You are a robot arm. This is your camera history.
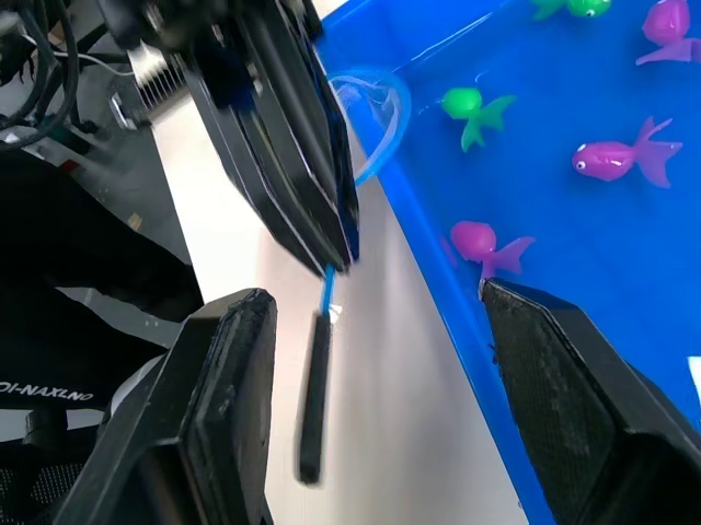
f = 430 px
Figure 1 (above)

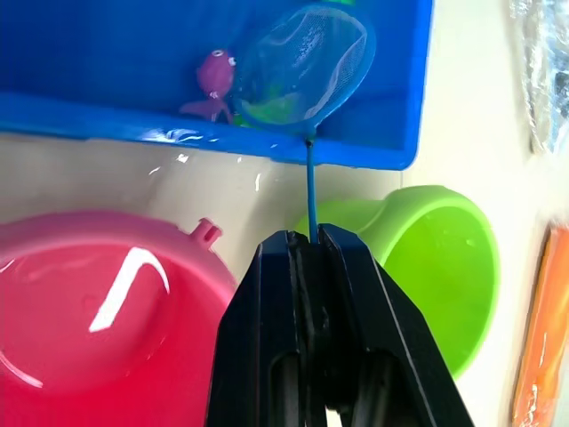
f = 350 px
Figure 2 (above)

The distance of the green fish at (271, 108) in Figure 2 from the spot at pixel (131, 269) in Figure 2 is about ten centimetres.
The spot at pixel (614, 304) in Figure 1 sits eighteen centimetres from the camera.
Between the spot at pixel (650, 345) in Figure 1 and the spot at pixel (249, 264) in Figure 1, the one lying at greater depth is the spot at pixel (249, 264) in Figure 1.
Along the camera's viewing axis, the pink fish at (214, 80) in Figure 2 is seventeen centimetres out.
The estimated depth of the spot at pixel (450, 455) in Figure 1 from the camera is nineteen centimetres.
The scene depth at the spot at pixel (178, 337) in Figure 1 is seven centimetres.
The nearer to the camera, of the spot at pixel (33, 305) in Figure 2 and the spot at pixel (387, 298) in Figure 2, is the spot at pixel (387, 298) in Figure 2.
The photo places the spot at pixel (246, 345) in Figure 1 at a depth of seven centimetres.
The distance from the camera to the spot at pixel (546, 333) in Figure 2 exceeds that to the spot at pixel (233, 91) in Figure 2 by twenty-three centimetres.
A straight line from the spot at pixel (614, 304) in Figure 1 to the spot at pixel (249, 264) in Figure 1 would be twenty-one centimetres long.
